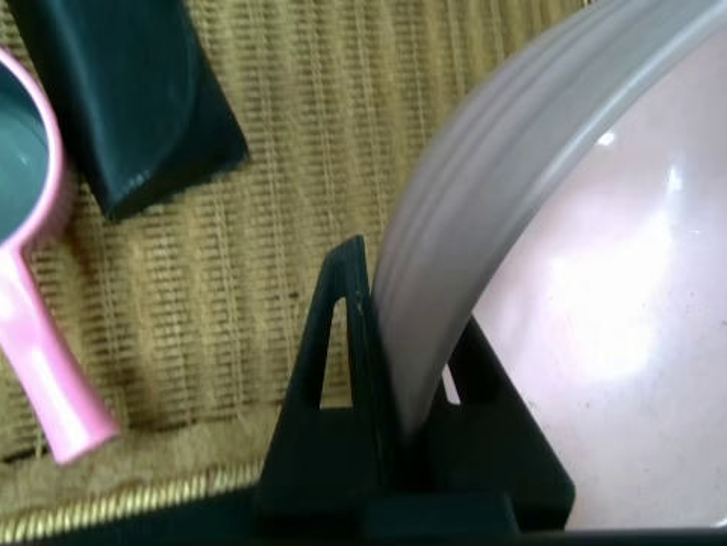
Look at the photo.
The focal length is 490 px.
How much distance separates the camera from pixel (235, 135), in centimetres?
22.5 centimetres
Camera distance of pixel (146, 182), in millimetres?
193 millimetres
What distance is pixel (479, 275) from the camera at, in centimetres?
6.9 centimetres
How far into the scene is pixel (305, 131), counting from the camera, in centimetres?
25.4 centimetres
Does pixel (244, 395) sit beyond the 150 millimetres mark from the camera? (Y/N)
Y
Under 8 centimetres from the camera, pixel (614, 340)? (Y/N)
N
